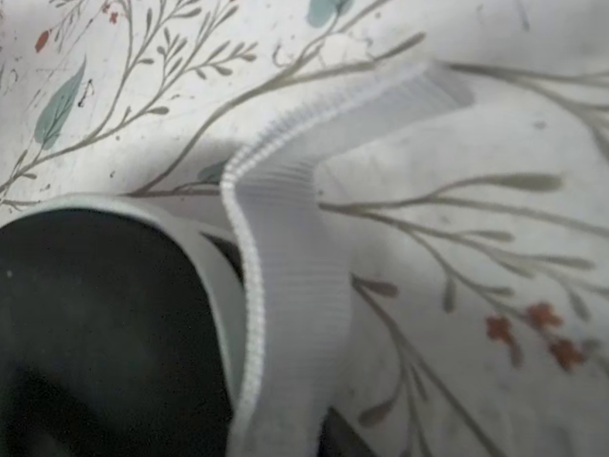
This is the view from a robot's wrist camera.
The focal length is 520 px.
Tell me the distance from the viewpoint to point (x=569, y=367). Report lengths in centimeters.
9.9 cm

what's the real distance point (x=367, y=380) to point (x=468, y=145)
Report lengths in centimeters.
4.4 cm

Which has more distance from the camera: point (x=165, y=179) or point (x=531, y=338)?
point (x=165, y=179)

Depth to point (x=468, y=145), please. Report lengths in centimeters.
10.7 cm

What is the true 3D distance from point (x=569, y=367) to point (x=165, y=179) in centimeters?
8.6 cm

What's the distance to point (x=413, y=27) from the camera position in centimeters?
11.3 cm

